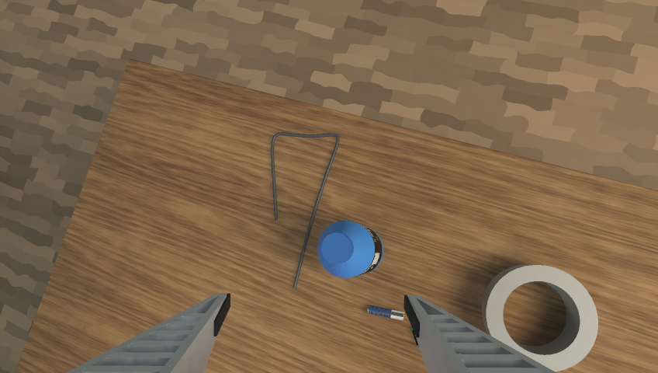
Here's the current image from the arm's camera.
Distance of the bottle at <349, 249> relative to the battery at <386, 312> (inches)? Approximately 6.3 inches.
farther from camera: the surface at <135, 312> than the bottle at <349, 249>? yes
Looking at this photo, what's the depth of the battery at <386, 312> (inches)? That's 21.7 inches.
